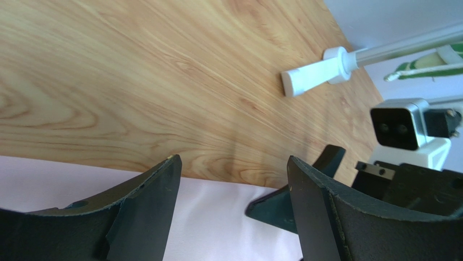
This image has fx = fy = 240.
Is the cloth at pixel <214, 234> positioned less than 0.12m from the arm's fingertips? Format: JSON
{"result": true}
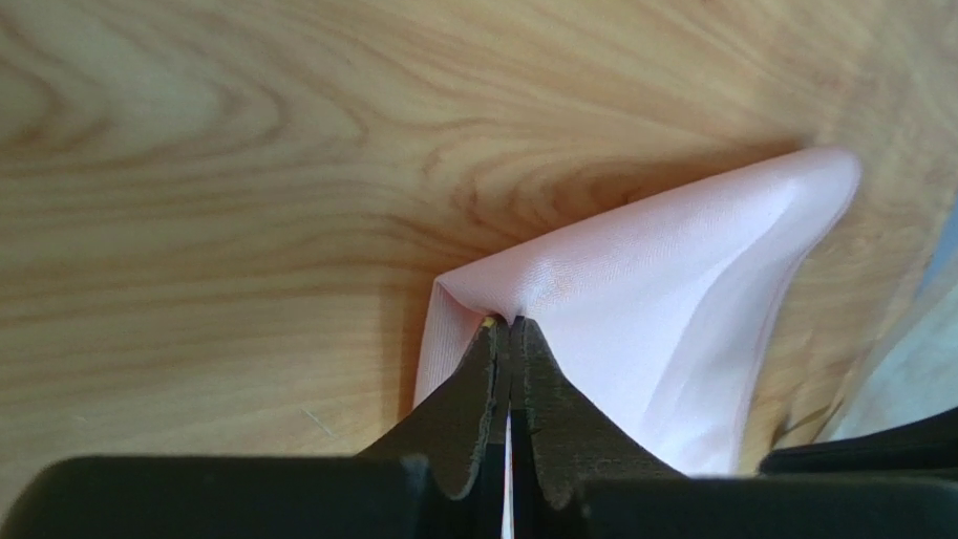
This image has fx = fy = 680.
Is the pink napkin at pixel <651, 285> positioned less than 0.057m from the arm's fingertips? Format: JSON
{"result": false}
